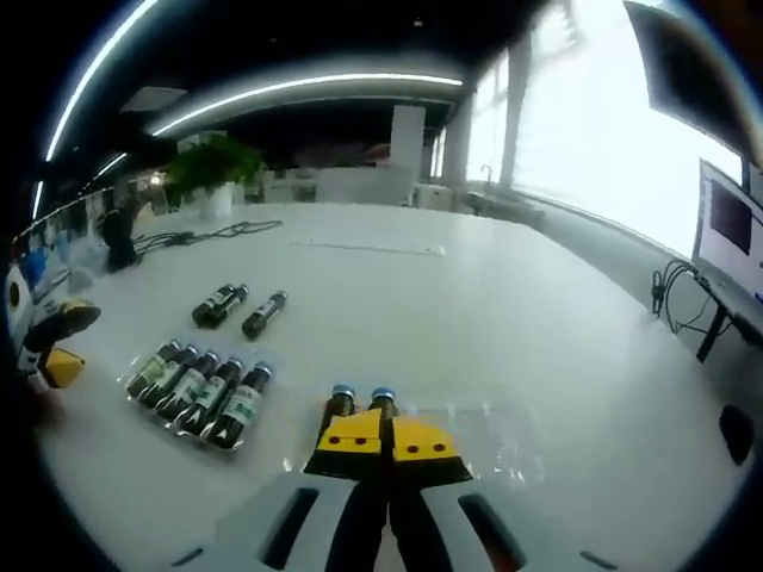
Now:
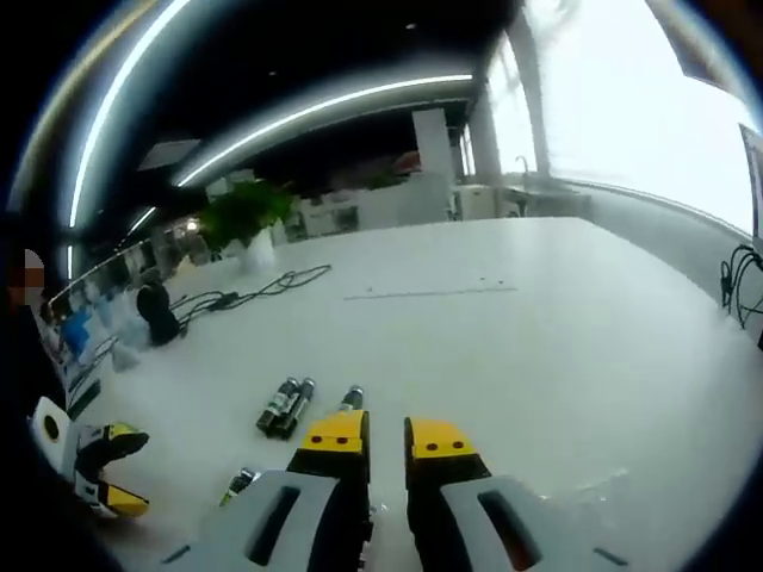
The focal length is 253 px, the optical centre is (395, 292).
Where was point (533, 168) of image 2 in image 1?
[496, 179]
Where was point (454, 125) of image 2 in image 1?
[432, 126]
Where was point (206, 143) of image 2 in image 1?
[191, 96]
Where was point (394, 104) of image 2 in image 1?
[379, 94]
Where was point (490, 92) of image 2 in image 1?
[475, 102]
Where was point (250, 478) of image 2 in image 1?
[178, 350]
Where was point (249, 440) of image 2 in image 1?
[184, 329]
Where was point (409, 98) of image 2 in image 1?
[396, 91]
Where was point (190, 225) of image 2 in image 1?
[153, 179]
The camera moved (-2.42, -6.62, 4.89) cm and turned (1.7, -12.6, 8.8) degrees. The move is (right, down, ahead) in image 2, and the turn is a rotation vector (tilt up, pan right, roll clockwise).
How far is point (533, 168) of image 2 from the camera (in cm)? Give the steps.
In image 1: (496, 179)
Lens distortion: too large to triangulate
Depth: about 195.3 cm
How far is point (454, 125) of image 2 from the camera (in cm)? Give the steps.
In image 1: (432, 126)
Lens distortion: too large to triangulate
Depth: about 432.0 cm
